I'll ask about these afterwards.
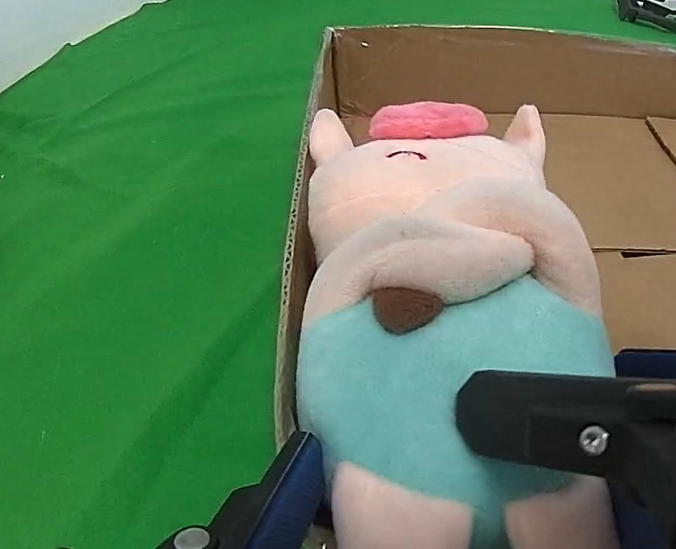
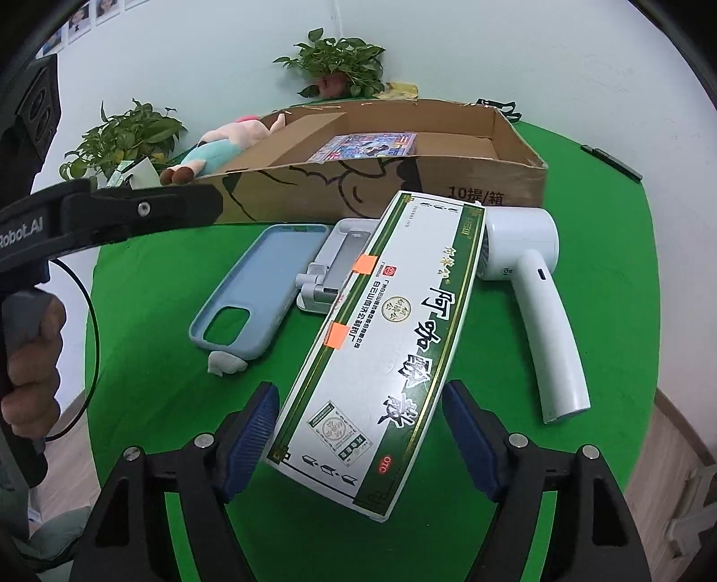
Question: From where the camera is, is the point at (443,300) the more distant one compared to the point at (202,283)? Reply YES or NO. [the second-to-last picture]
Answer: NO

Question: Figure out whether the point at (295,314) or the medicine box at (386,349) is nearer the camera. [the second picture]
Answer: I'd say the medicine box at (386,349).

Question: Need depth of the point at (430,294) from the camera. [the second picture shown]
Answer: Around 123 millimetres.

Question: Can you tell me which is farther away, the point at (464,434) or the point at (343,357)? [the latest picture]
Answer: The farther one is the point at (343,357).

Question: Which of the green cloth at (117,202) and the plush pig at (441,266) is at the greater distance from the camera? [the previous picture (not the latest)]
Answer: the green cloth

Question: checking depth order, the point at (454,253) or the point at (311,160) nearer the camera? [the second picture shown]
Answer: The point at (454,253), I think.

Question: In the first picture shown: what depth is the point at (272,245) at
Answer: Depth: 290 millimetres.

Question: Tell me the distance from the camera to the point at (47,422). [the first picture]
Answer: Roughly 224 millimetres from the viewpoint.

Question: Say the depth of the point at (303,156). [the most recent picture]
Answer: Roughly 321 millimetres from the viewpoint.

